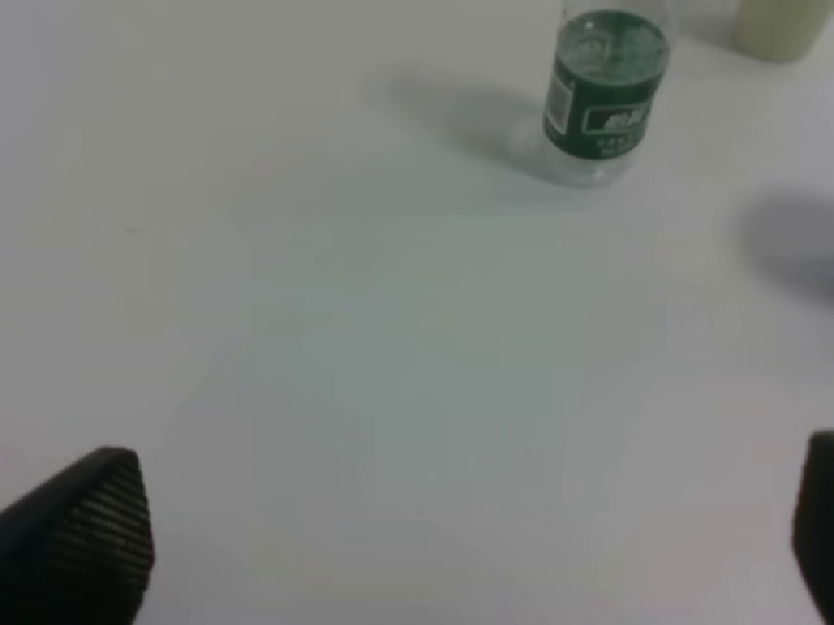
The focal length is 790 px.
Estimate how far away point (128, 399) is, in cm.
33.4
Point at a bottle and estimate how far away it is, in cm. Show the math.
Position in the image: (615, 42)
Opposite edges: (551, 81), (651, 97)
Apparent size = √((651 - 551)² + (97 - 81)²) = 101 px
Actual size ≈ 4.6 cm
Depth = focal length · actual size / apparent size = 790 · 4.6 / 101 = 36.0 cm
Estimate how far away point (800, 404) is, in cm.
34.3
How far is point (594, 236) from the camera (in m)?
0.400
